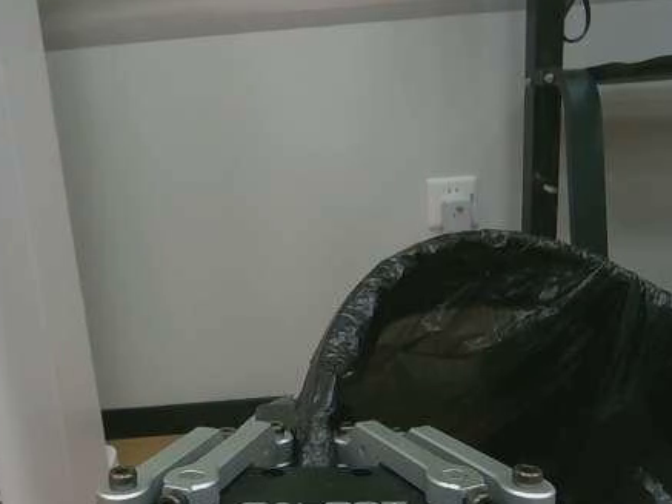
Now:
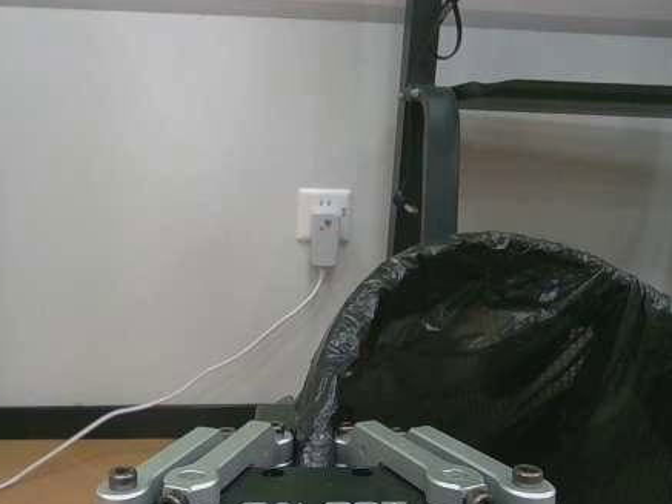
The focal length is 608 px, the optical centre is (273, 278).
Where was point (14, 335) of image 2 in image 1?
[174, 339]
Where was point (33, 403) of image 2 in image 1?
[194, 400]
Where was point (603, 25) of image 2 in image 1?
out of view
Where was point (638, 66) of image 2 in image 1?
out of view
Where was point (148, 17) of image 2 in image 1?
[277, 35]
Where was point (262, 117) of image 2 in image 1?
[389, 115]
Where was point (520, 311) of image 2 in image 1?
moved
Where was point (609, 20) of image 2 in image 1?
out of view
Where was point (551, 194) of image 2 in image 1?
out of view
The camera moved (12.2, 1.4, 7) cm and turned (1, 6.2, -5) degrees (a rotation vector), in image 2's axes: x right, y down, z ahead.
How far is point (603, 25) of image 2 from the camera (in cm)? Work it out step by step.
In image 1: out of view, so can't triangulate
Depth: about 96.1 cm
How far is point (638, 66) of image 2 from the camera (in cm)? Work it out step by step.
In image 1: out of view, so can't triangulate
Depth: about 98.3 cm
